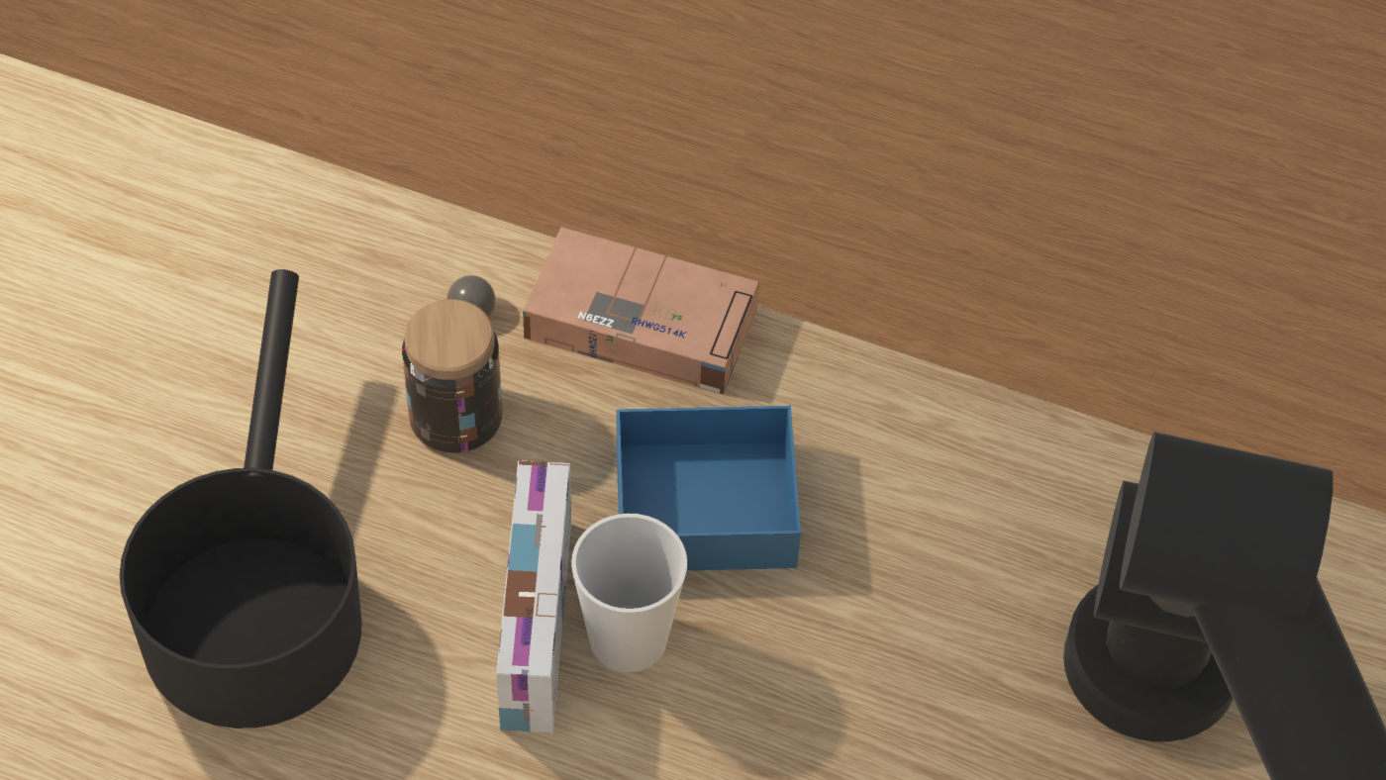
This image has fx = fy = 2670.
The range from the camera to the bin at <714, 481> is two hundred ten centimetres.
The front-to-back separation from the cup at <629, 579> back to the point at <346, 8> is one hundred thirty centimetres.
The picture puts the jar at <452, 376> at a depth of two hundred three centimetres.
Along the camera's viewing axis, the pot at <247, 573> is two hundred four centimetres out.
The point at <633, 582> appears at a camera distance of two hundred one centimetres.
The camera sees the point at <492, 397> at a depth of two hundred seven centimetres.
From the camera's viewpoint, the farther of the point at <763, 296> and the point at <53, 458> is the point at <763, 296>.
